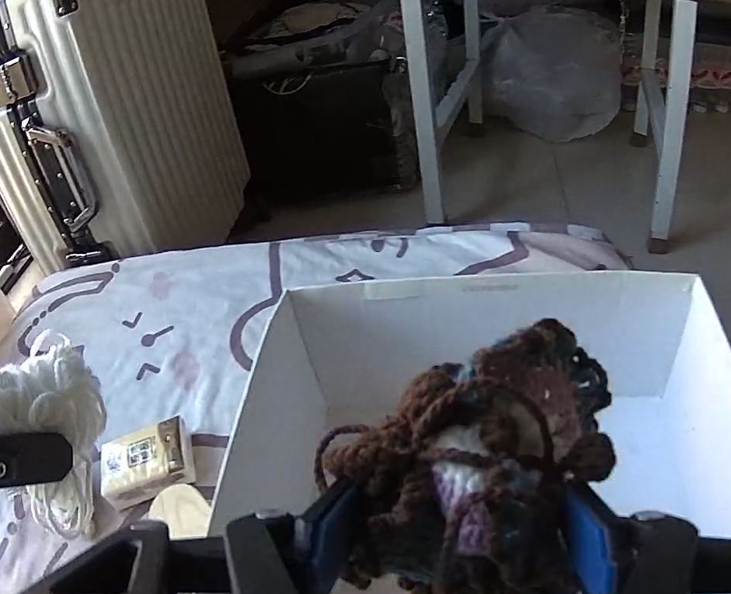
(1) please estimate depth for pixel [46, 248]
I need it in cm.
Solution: It's 70.7 cm away.
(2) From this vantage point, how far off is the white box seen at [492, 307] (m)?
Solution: 0.351 m, roughly.
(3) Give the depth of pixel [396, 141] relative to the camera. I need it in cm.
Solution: Its depth is about 91.4 cm.
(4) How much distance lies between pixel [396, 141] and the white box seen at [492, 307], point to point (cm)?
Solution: Close to 62.0 cm.
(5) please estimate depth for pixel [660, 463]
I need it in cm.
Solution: Pixel [660, 463] sits about 33.8 cm away.
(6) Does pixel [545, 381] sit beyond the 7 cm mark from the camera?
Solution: yes
